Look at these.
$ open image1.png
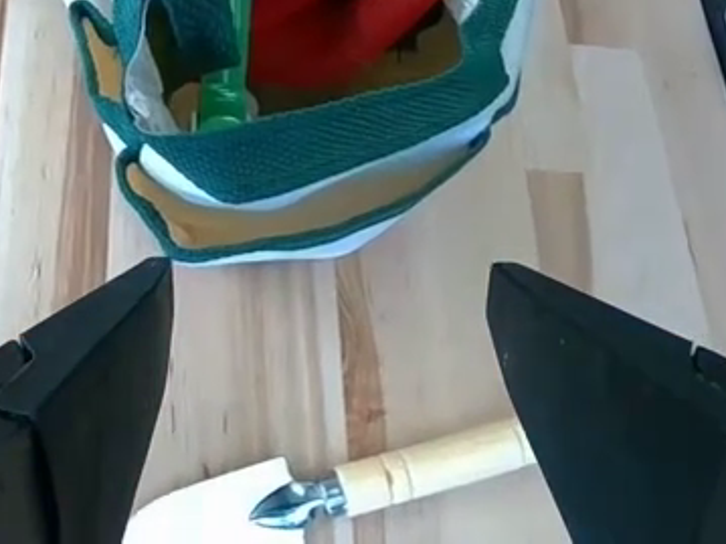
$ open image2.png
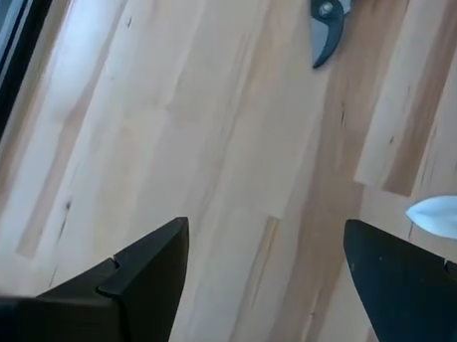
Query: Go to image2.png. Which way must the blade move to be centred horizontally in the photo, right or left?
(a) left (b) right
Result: (a)
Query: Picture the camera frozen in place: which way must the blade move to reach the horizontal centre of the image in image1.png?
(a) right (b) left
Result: (a)
